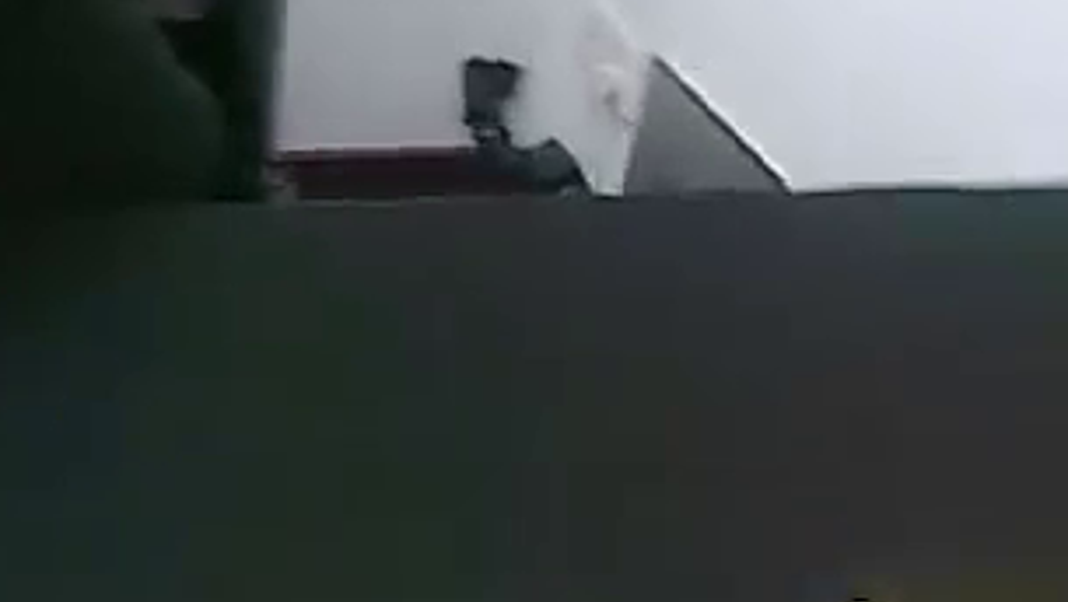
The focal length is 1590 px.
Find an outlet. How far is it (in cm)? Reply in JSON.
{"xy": [614, 64], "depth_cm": 143.9}
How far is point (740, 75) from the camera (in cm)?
126.2
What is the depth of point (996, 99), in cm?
101.0
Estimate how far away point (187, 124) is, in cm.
52.0
